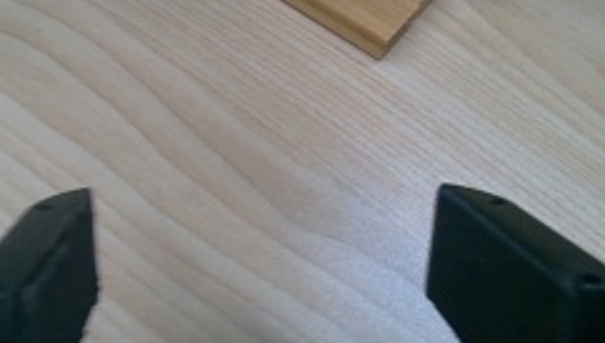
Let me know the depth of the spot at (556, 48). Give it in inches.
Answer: 8.0in
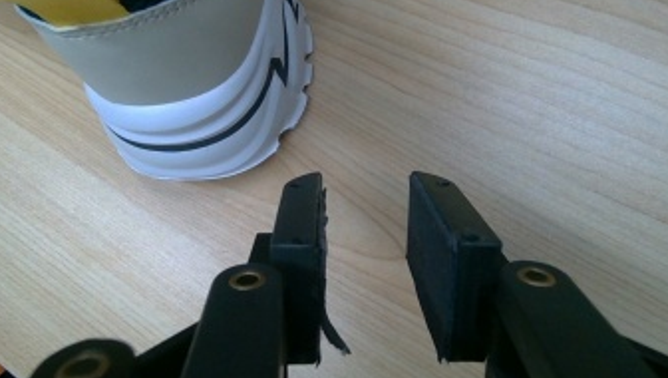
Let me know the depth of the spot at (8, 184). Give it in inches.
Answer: 7.3in
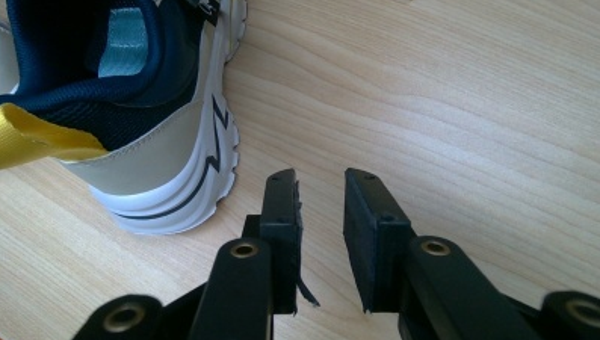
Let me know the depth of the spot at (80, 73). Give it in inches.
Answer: 6.3in
